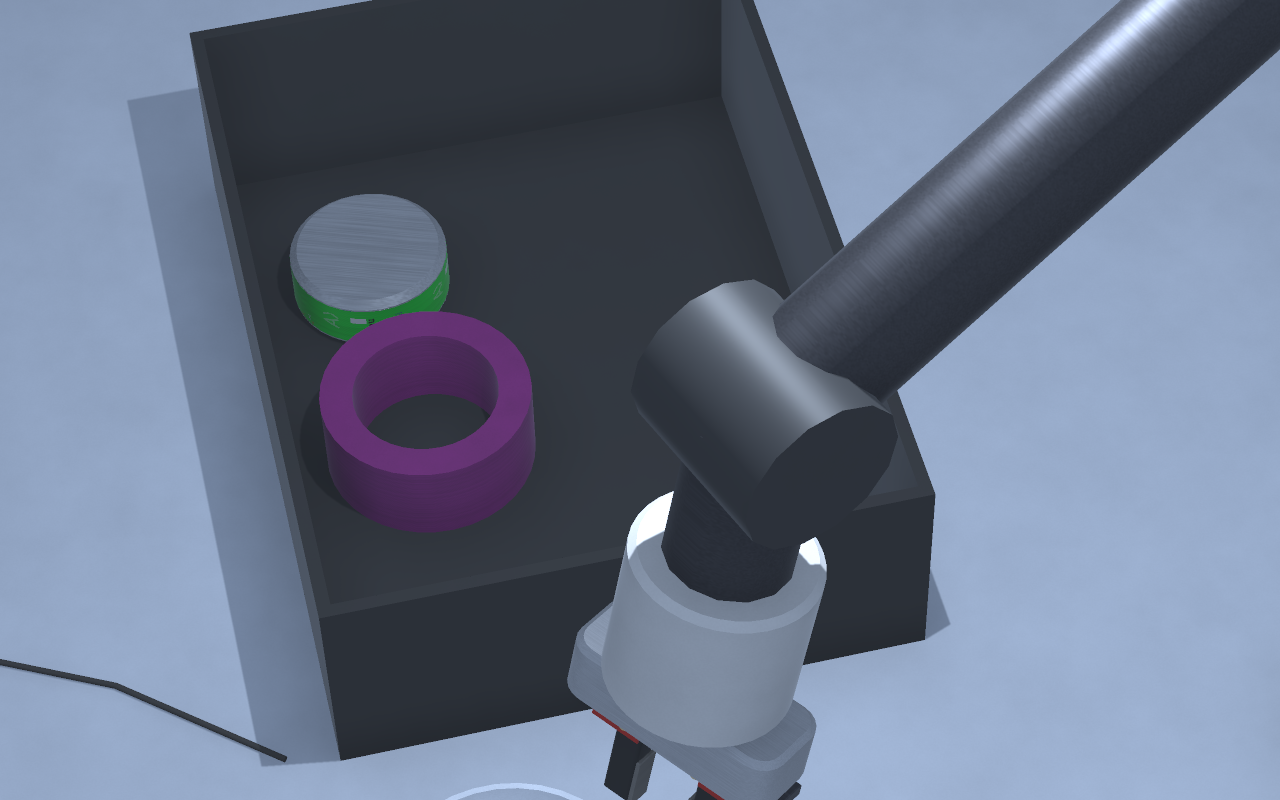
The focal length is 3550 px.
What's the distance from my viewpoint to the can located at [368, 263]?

6.3 feet

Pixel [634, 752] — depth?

4.5 feet

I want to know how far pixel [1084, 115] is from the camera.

4.0 feet

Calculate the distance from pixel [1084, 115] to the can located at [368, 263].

2.5 feet

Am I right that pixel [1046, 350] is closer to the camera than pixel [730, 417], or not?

no

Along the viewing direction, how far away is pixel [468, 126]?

6.6 feet

